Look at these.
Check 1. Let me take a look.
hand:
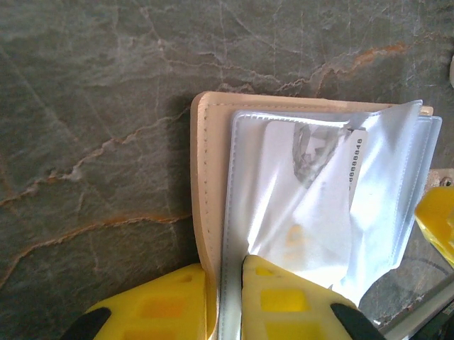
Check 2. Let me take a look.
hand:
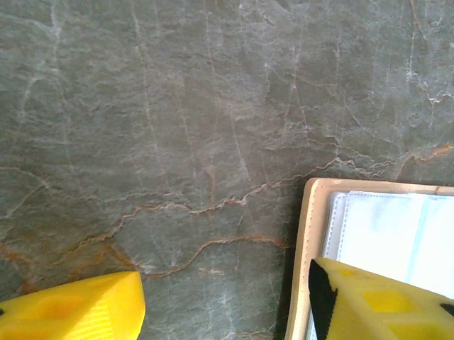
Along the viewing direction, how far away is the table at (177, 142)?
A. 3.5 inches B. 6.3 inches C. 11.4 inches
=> A
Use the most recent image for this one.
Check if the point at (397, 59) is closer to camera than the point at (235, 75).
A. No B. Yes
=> A
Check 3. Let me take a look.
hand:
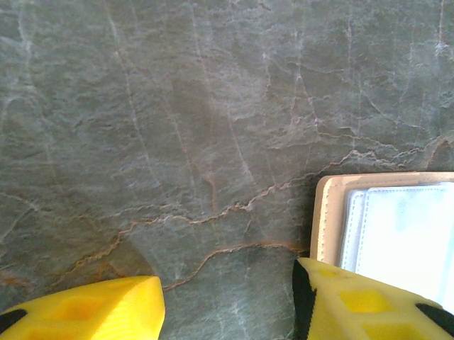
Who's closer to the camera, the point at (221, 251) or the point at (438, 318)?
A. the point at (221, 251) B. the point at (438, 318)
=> B
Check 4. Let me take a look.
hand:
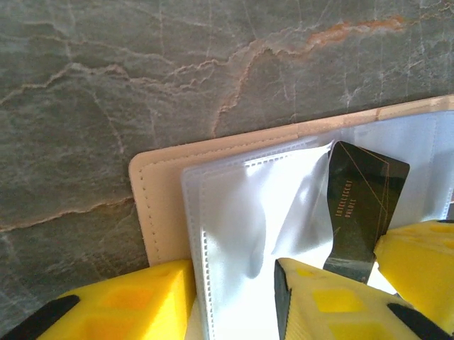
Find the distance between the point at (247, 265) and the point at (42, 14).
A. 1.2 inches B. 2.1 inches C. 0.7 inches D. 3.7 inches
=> D
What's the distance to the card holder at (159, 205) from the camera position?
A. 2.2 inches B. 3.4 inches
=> B
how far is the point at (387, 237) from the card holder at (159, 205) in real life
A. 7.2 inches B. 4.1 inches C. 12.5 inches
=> B
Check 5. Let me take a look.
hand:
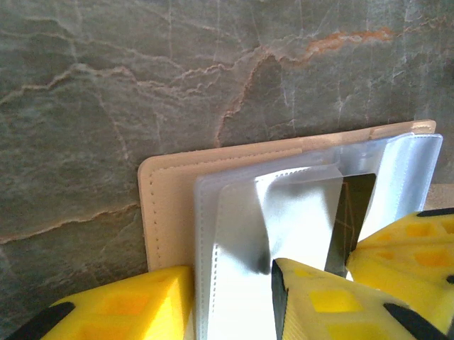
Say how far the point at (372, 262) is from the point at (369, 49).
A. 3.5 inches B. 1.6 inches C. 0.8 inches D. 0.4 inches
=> A
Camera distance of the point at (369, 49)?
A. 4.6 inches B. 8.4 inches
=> A
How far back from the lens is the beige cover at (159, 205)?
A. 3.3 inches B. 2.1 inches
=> A
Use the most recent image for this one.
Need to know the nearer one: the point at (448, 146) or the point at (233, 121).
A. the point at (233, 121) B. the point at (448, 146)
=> A
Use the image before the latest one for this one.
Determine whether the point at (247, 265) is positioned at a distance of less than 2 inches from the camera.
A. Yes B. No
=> B
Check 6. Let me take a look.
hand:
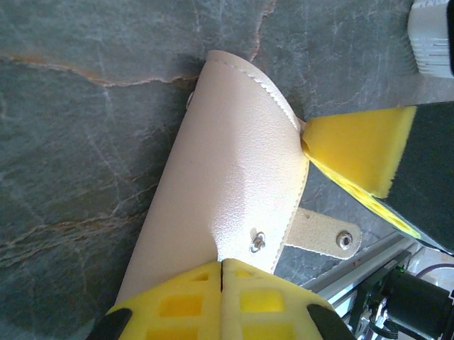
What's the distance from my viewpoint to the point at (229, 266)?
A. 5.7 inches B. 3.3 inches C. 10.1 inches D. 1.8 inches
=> B
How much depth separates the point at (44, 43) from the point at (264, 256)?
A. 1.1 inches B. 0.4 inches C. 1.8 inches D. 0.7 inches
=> C
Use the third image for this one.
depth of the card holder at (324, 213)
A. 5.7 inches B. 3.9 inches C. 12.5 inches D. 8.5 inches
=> B
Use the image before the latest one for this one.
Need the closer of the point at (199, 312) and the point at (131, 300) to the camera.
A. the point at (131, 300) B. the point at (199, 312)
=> A
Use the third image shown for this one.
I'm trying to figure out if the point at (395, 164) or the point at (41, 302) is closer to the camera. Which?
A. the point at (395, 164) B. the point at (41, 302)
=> B
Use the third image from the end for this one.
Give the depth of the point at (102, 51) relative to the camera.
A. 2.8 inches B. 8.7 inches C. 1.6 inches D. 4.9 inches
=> A
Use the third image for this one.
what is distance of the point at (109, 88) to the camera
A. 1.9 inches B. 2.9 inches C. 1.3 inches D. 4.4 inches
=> B
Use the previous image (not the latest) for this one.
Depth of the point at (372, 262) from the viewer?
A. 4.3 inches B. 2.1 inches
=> A
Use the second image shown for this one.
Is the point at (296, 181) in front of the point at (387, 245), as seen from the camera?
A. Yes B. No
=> A
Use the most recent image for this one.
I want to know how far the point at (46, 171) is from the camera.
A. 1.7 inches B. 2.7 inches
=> B
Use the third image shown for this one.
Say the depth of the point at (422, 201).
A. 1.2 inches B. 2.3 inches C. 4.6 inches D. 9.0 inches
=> C
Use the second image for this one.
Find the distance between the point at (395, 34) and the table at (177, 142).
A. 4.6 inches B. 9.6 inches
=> A
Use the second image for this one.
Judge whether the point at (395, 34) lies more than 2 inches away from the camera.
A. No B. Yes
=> B
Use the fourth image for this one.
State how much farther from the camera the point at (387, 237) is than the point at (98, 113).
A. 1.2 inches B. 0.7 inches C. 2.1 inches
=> C
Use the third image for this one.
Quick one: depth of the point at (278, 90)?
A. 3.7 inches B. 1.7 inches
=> A
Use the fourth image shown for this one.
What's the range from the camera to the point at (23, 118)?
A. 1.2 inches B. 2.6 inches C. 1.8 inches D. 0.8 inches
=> B
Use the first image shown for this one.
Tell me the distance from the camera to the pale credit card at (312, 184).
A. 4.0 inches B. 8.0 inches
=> A
